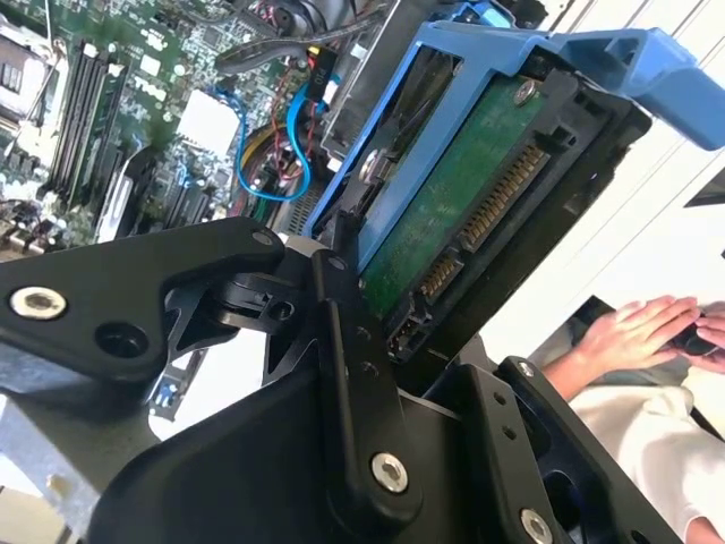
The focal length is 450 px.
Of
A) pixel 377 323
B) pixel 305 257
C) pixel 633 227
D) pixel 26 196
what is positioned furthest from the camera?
pixel 633 227

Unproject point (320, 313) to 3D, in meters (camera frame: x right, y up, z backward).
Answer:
(-0.009, -0.009, -0.095)

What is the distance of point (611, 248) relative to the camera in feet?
1.577

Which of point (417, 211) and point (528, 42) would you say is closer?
point (528, 42)

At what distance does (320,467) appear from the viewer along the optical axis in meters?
0.069

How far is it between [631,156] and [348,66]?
0.297 metres

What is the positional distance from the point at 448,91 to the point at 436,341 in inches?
2.83

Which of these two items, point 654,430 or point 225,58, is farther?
point 654,430

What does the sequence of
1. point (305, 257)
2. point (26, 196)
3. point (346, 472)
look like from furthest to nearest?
point (26, 196)
point (305, 257)
point (346, 472)

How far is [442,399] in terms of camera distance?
11.1cm

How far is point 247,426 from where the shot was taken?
0.225 feet

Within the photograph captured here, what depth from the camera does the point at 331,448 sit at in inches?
2.70

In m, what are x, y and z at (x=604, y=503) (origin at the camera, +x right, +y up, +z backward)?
(0.048, -0.046, -0.088)

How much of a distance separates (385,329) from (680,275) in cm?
65.6

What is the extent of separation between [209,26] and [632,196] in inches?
16.64

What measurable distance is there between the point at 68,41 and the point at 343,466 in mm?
431

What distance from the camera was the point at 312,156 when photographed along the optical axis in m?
0.330

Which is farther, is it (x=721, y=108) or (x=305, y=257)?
(x=305, y=257)

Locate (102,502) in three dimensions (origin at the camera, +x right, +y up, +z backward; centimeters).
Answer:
(-3.1, -2.8, -5.3)

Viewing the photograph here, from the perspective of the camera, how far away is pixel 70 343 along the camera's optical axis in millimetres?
62

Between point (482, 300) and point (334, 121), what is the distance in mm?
194

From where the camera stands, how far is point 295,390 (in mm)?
79

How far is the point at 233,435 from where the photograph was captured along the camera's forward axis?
0.217 feet
